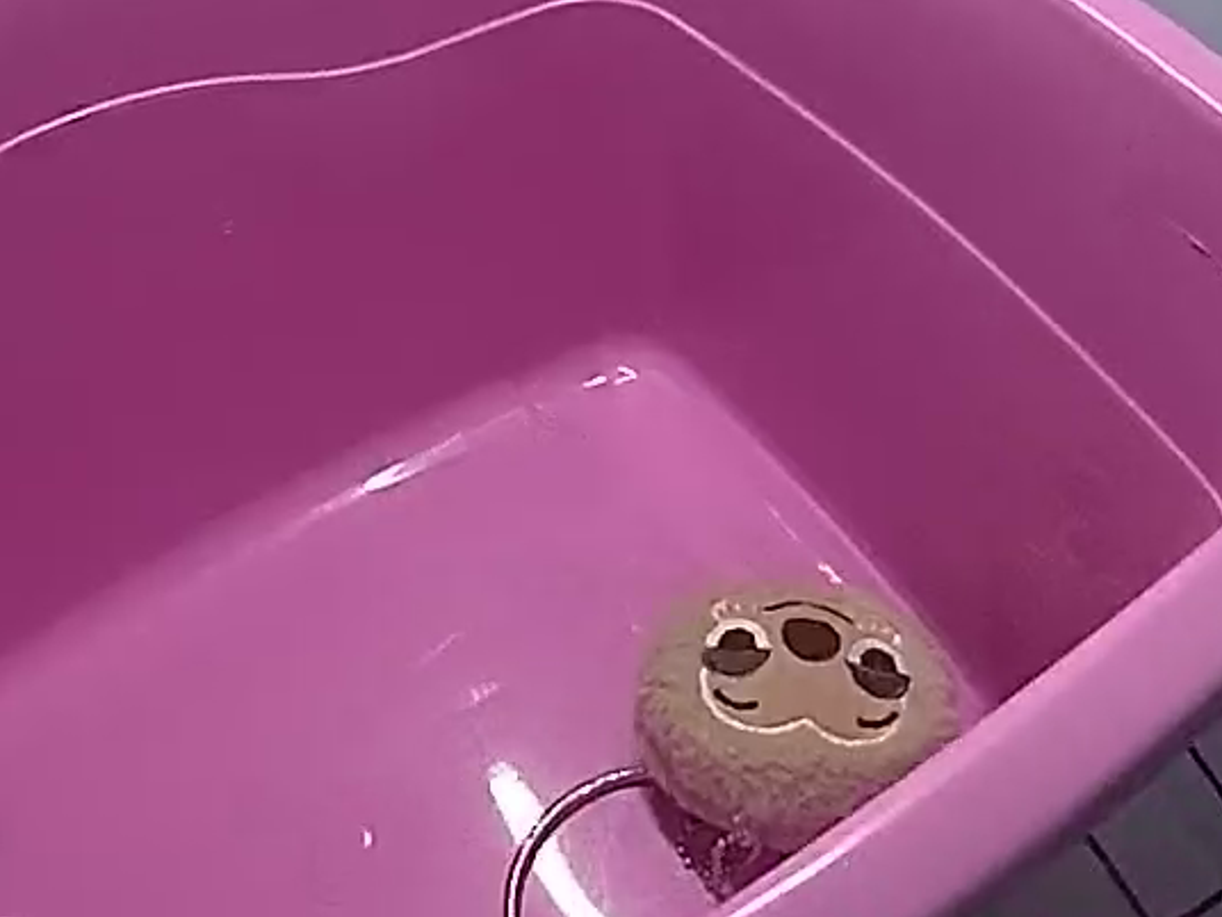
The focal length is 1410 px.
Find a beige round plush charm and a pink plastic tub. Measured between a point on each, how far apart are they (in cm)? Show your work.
Beige round plush charm: pixel (785, 705), depth ~ 30.4 cm
Pink plastic tub: pixel (176, 409), depth ~ 35.5 cm
Difference across the image ~ 16.3 cm
Depth difference = 35.5 - 30.4 = 5.1 cm
Distance = sqrt(difference across the image**2 + depth difference**2) = sqrt(16.3**2 + 5.1**2) = 17.1 cm
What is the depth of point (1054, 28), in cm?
21.1
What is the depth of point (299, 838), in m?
0.348
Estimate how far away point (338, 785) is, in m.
0.354
